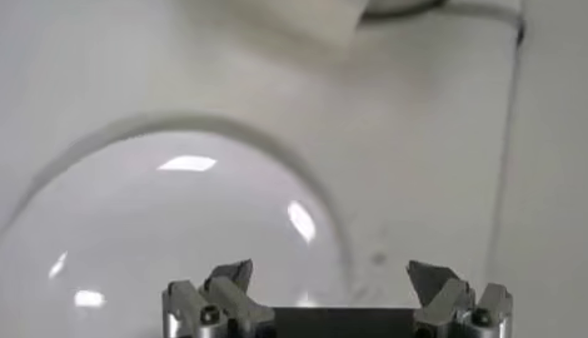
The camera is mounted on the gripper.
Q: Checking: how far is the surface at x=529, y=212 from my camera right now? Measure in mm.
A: 466
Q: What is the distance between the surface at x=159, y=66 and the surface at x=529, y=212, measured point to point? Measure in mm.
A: 440
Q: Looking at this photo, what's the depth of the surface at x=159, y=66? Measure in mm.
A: 412
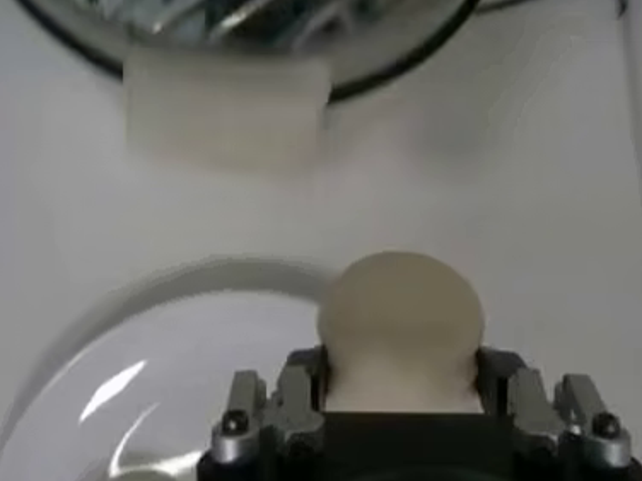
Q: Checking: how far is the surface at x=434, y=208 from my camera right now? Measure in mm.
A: 457
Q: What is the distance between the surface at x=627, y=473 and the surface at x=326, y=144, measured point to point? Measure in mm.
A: 359
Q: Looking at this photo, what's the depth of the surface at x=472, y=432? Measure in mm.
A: 153
